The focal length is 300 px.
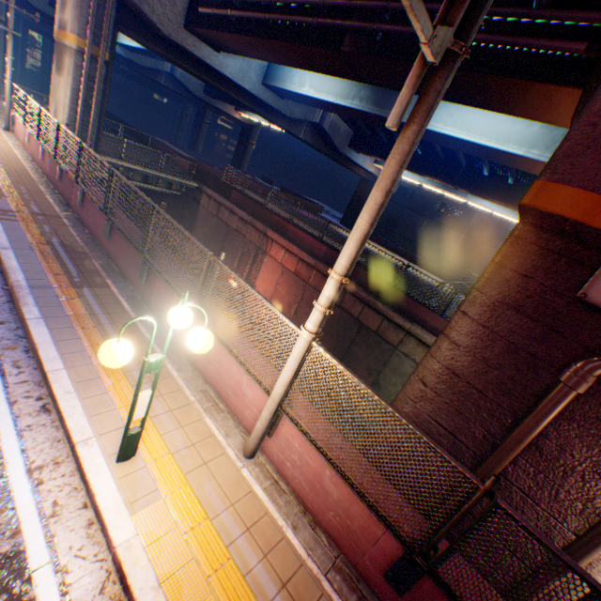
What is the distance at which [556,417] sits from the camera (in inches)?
145

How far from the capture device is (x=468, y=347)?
4.24 meters

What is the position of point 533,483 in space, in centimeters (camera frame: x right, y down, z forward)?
(298, 234, 384)

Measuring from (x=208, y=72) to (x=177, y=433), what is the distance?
69.7 feet

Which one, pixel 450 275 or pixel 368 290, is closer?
pixel 368 290

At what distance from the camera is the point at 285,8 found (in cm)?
1116

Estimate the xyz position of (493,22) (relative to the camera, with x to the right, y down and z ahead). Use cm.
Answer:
(467, -674, 728)

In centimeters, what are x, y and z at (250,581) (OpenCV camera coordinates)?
(-55, 308, 329)

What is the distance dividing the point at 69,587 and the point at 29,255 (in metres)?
6.63

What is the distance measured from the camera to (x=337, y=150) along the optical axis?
1087 inches

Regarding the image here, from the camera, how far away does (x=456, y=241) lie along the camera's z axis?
1645 inches

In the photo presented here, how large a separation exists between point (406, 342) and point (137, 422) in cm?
1193

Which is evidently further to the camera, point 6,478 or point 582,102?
point 582,102

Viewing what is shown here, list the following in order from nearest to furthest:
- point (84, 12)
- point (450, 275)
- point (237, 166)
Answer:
point (84, 12) → point (450, 275) → point (237, 166)

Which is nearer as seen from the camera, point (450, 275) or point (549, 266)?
point (549, 266)

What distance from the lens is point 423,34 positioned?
2.26 m

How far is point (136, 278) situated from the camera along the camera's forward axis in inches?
283

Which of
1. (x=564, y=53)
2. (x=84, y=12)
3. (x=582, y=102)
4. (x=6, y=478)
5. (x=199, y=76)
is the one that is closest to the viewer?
(x=6, y=478)

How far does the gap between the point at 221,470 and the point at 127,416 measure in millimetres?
1571

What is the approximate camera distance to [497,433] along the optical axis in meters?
4.07

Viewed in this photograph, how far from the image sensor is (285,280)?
59.8 feet

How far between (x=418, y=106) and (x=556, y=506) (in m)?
4.91

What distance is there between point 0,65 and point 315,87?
3331cm
